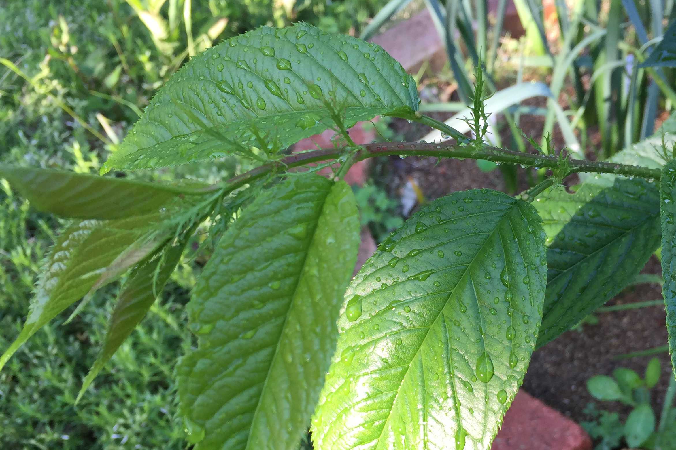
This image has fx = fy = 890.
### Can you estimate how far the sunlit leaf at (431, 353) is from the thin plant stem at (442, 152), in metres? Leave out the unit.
0.057

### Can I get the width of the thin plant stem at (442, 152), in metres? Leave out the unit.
0.003

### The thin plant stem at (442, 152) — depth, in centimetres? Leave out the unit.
25.2

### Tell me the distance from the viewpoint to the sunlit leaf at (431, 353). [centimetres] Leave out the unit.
25.0

